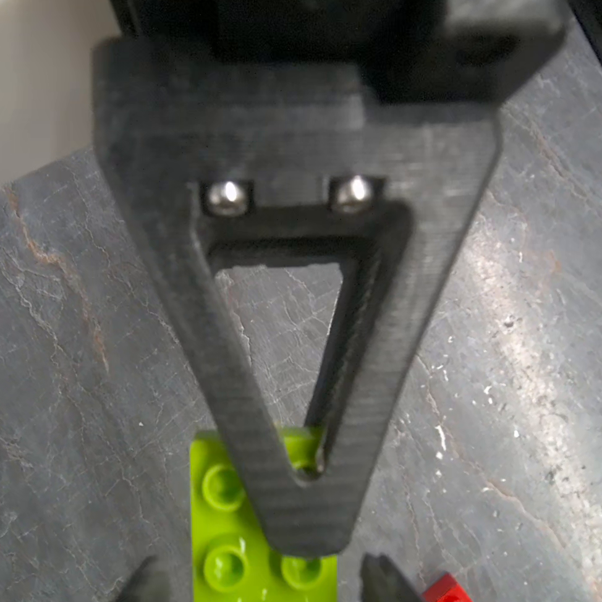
Q: find the forward offset of the red lego brick near 447,597 from the fingertips along the gripper's axis
A: Estimated 2.9 inches.
Q: Aligning with the red lego brick near 447,597. Lateral correction? Vertical correction?
A: Go 3.8 inches right and 4.9 inches down.
Q: For this image, determine the depth of the long lime green lego brick near 265,600.
A: About 3.4 inches.
